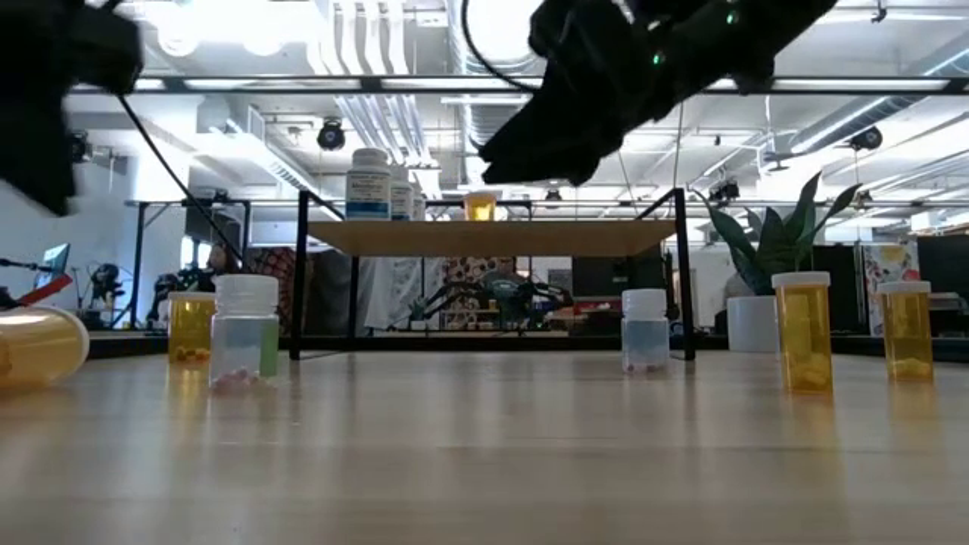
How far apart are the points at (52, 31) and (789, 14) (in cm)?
46.4
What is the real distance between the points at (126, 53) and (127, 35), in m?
0.014
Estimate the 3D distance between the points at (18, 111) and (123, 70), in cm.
8.8
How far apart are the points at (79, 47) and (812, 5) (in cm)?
48.6
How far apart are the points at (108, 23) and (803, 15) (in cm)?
46.9
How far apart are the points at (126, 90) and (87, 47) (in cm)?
4.0
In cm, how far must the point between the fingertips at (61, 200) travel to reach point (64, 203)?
1.0
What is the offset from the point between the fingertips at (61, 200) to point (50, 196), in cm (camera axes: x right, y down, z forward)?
-1.0, -0.3, 0.5
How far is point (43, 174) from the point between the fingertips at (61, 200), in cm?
2.0
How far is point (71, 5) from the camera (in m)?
0.265
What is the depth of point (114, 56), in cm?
32.7
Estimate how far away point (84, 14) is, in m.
0.265
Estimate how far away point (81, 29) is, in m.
0.306
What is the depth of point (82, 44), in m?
0.313
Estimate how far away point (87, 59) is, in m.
0.324
